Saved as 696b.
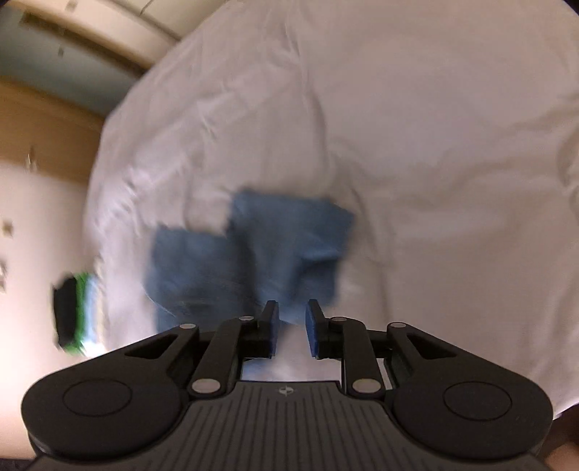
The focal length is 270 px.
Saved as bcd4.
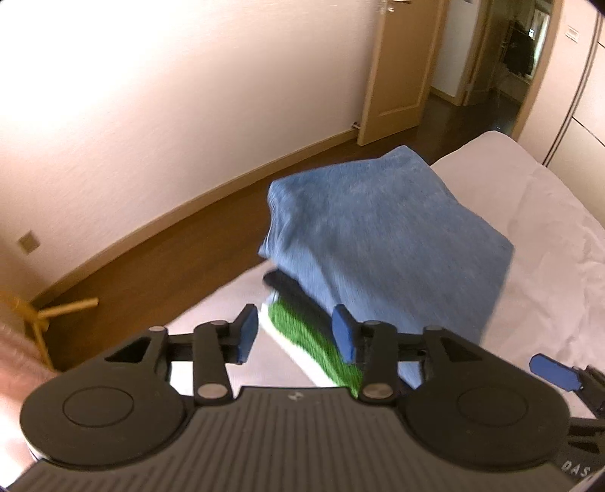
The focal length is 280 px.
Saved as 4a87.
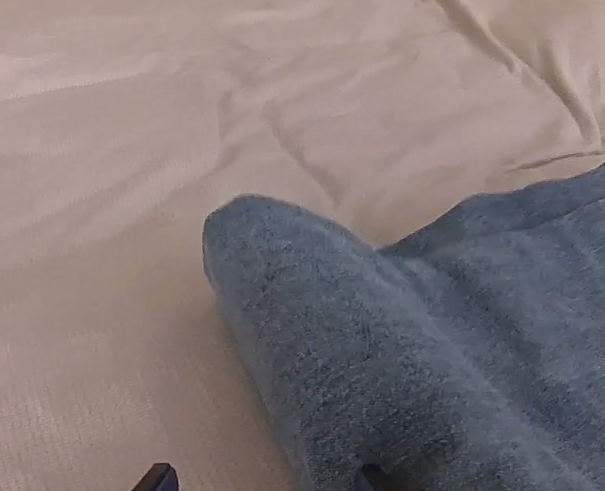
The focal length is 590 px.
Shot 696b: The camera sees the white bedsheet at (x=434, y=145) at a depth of 308 mm.
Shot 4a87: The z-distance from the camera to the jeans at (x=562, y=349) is 226 mm.
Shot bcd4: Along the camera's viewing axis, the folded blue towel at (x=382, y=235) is 292 mm out.
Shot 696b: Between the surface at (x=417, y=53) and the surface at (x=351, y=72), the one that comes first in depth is the surface at (x=417, y=53).
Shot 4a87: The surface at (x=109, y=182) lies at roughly 372 mm from the camera.
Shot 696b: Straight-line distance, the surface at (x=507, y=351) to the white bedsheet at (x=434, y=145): 284 mm.
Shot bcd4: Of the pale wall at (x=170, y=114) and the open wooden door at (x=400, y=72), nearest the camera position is the pale wall.
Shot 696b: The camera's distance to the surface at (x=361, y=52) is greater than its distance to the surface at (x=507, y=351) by 136 mm.
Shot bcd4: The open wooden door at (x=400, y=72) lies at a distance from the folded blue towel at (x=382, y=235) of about 1675 mm.
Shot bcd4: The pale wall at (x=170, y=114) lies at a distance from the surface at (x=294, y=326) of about 956 mm.
